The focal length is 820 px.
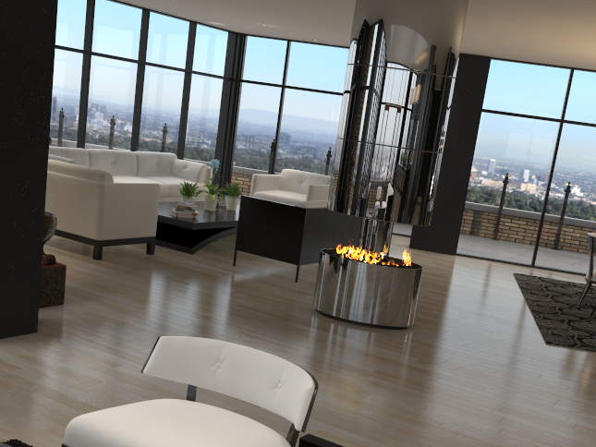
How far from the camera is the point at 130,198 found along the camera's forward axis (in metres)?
8.20

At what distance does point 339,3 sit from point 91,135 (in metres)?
4.25

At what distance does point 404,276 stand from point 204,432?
3.95 metres

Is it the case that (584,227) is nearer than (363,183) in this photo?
No

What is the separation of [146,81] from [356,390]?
25.1 ft

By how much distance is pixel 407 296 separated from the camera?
22.1 ft

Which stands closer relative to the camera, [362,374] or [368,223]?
[362,374]

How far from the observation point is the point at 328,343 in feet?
19.9

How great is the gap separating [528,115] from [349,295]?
5655mm

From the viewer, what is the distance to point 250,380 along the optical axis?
10.7 feet

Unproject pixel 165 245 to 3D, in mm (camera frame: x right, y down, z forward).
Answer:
(-1467, 247, 9106)

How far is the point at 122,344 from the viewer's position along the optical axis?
212 inches

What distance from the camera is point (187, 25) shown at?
12150mm

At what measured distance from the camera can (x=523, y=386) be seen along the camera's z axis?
562cm

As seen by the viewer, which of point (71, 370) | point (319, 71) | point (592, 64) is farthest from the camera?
point (319, 71)

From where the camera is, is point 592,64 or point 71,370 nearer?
point 71,370

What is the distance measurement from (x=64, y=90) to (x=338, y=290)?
17.7 feet

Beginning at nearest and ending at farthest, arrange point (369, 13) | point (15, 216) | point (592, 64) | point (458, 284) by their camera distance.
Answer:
point (15, 216), point (369, 13), point (458, 284), point (592, 64)

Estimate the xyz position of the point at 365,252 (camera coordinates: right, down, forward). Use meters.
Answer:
(0.56, 0.25, 6.81)

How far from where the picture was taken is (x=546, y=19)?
741 cm

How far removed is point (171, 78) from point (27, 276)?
23.7ft

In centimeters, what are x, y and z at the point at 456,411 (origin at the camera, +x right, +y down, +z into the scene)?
(98, 115, 491)

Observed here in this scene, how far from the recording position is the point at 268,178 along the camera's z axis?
11788 mm
